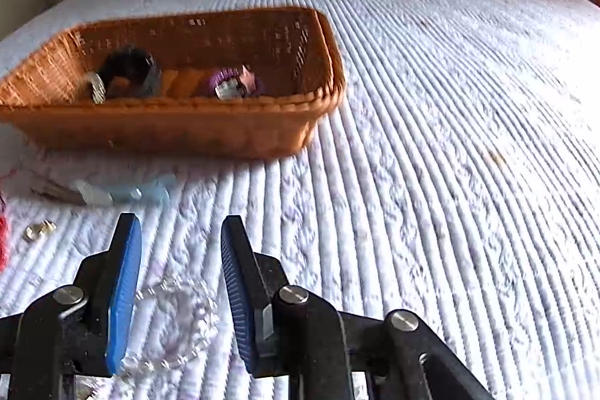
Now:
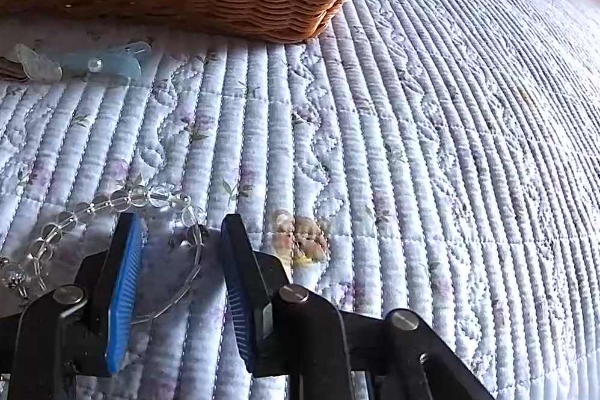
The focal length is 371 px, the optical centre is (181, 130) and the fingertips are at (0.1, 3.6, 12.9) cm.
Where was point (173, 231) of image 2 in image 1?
[195, 306]
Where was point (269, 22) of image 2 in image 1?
[262, 147]
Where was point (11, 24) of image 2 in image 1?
[66, 158]
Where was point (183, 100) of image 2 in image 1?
[201, 215]
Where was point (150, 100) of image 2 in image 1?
[178, 217]
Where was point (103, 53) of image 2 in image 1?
[141, 184]
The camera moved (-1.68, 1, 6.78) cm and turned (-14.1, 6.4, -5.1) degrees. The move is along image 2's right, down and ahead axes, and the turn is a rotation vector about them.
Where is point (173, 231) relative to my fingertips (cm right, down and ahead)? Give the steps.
In image 1: (195, 306)
Lens distortion: large, but it has little effect on this depth
With the camera's turn undone = (195, 306) rotated by (14.1, -6.4, 5.1) degrees = (143, 203)
Shift in x = 143 - 173 = -30 px
Pixels from centre = 143 - 181 = -38 px
Depth = (focal length · move right - pixels from centre · move ahead) / shift = (371 · (-1.68) - (-38) · 6.78) / (-30) = (-623.28 - (-257.64)) / (-30) = -365.64 / (-30) = 12.2 cm
Right of the camera = (x - centre x) · depth / focal length = (173 - 181) · 12.2 / 371 = -0.3 cm
Down from the camera = (y - centre y) · depth / focal length = (231 - 130) · 12.2 / 371 = 3.3 cm
Offset = (right, down, depth) - fingertips = (-0.3, 3.3, 12.2) - (0.1, 3.6, 12.9) = (-0.4, -0.3, -0.7) cm
Between the fingers? yes
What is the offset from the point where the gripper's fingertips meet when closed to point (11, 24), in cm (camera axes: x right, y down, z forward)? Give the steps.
In image 1: (66, 158)
Lens distortion: too large to triangulate
Depth ≈ 22.3 cm
Right of the camera ≈ -11.4 cm
Down from the camera ≈ -7.0 cm
Offset = (right, down, depth) - fingertips = (-11.4, -7.0, 22.3) - (0.1, 3.6, 12.9) = (-11.5, -10.6, 9.4) cm
Between the fingers? no
